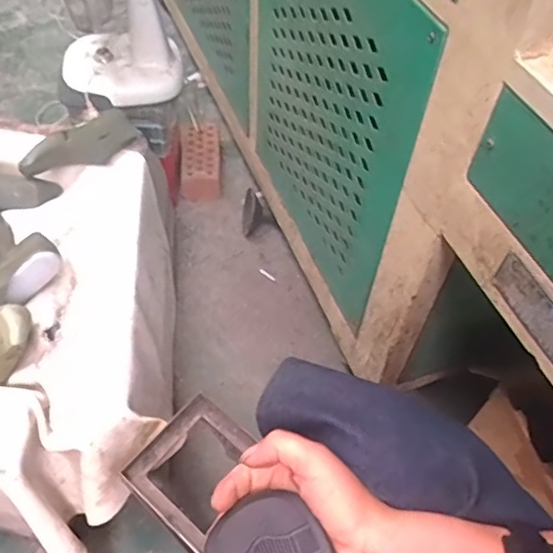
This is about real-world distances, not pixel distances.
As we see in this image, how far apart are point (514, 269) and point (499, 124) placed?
15.3 centimetres

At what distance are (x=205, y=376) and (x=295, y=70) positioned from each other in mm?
692

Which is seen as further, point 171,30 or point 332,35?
point 171,30

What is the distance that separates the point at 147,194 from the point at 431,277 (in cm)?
67.7

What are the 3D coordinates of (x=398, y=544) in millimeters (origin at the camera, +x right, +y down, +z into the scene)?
(80, 176, 366)

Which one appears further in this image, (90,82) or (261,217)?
(261,217)

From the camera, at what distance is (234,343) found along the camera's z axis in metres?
1.349

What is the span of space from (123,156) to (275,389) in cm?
88.4

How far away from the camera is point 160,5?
2049mm

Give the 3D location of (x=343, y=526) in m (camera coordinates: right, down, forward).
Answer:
(0.045, 0.166, 0.371)

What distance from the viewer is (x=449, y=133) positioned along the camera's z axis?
2.101 ft

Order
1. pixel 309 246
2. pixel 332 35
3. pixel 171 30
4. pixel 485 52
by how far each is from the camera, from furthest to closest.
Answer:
pixel 171 30
pixel 309 246
pixel 332 35
pixel 485 52

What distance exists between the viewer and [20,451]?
838 mm

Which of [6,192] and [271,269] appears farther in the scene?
[271,269]

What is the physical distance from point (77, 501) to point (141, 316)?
331 mm

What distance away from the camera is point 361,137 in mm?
860

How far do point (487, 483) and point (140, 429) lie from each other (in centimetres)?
64.3

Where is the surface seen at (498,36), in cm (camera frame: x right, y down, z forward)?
(20.7, -22.4, 52.1)

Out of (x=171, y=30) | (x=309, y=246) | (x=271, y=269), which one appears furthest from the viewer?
(x=171, y=30)

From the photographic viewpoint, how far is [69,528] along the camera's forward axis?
0.916m

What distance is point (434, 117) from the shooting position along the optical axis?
0.658 m

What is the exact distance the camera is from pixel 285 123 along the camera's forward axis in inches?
45.94

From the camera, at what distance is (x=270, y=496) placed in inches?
15.91
